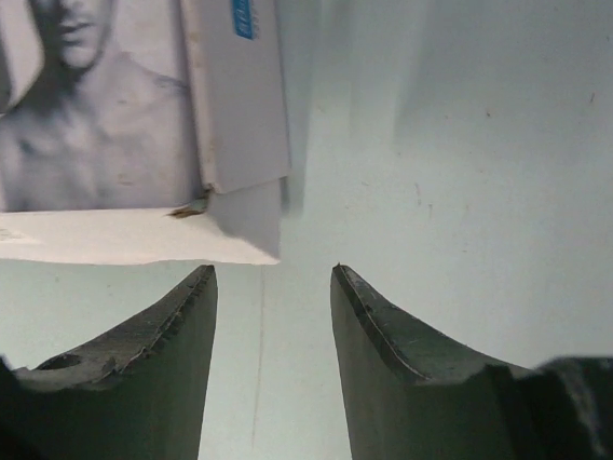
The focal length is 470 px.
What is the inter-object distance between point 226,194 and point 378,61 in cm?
8.0

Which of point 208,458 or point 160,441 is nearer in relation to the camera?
point 160,441

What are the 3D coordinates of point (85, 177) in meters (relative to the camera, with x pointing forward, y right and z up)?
(0.151, -0.075, 0.018)

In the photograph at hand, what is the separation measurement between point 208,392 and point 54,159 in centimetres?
14.4

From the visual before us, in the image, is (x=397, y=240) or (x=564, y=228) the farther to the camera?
(x=397, y=240)

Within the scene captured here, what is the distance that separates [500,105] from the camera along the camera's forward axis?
0.543ft

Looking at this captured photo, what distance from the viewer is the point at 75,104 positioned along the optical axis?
0.149m

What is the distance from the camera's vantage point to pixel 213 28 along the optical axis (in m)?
0.137

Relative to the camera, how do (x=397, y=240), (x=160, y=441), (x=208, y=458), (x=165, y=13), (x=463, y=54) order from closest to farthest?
(x=160, y=441), (x=165, y=13), (x=463, y=54), (x=397, y=240), (x=208, y=458)

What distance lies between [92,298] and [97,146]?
5.56 inches

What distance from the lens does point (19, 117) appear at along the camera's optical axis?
16.0cm

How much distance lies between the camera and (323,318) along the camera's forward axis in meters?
0.208

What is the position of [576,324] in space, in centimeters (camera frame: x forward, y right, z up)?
(17.2, 9.6, -3.4)

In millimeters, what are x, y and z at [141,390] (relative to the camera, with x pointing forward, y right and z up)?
(64, -23, -23)

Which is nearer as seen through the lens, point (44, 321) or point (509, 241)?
point (509, 241)

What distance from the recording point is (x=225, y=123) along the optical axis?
144mm

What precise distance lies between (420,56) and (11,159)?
156mm

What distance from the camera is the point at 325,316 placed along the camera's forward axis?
207 mm

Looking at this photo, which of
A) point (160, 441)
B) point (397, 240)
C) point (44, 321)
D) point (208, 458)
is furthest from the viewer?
point (44, 321)

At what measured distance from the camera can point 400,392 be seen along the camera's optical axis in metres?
0.068

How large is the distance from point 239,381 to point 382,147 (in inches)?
5.31

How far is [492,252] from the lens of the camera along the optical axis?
6.96 inches

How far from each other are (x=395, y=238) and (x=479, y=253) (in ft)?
0.103
